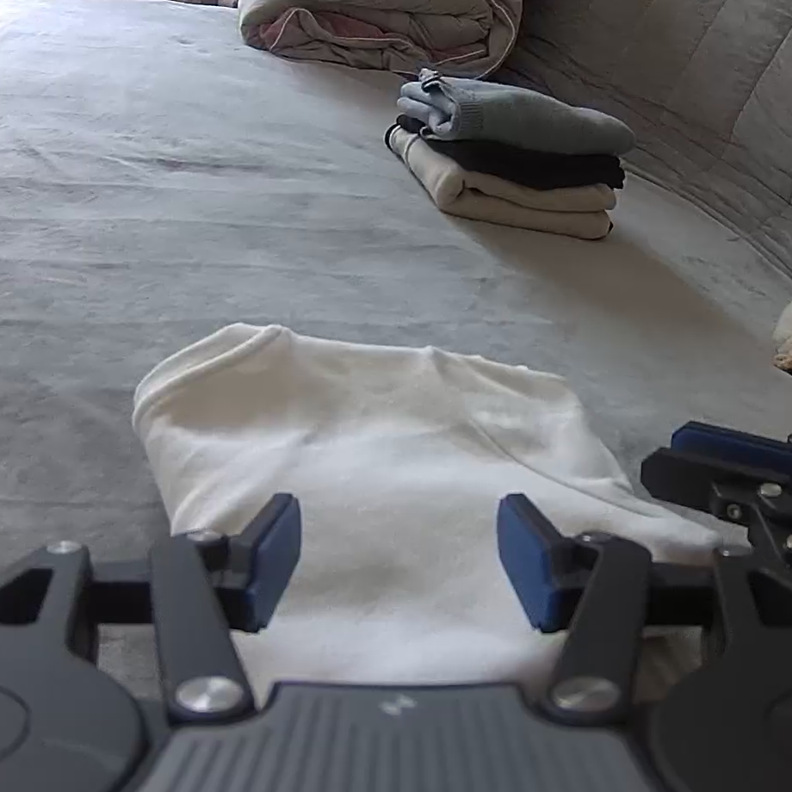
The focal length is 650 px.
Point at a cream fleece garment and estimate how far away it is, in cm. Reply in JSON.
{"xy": [460, 193], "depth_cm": 56.8}
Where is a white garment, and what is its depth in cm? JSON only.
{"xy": [398, 449], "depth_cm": 23.5}
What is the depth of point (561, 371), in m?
0.40
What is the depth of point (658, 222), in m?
0.73
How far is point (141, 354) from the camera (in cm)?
29.5
